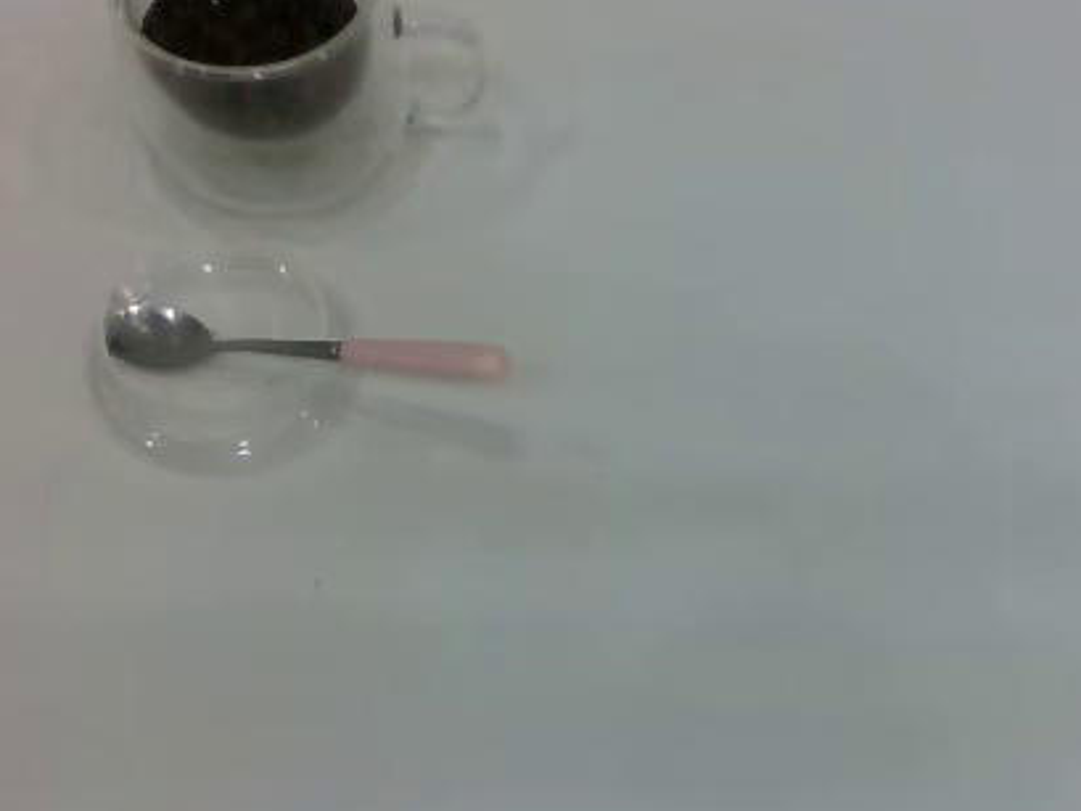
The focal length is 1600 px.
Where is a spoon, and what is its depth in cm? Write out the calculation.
Position in the image: (149, 336)
Edge pixels: (103, 330), (499, 378)
Size in pixels = sqrt((499 - 103)^2 + (378 - 330)^2) = 399 px
Actual size: about 13.5 cm
Distance from the camera = focal length * actual size / size in pixels = 1600 * 13.5 / 399 = 54.1 cm
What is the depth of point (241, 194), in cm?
58.2
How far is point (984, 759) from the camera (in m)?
0.496
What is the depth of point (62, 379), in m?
0.541
